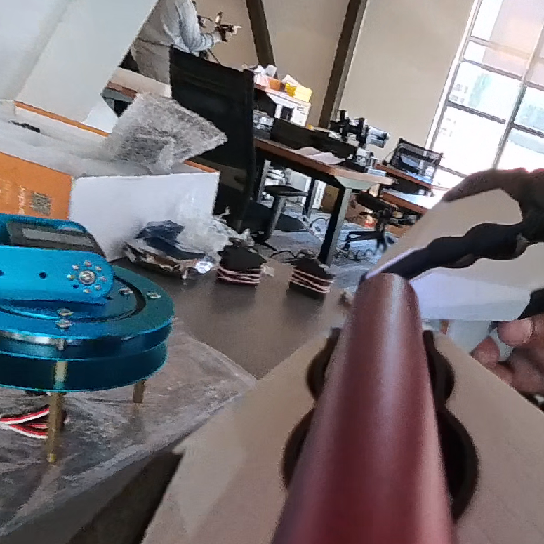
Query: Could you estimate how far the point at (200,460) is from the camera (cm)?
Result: 9.2 cm
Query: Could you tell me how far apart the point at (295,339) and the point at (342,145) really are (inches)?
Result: 106.5 in
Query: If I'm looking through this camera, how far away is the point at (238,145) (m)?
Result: 2.506 m
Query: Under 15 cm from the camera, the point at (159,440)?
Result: Nope
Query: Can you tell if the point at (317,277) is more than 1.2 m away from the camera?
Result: Nope
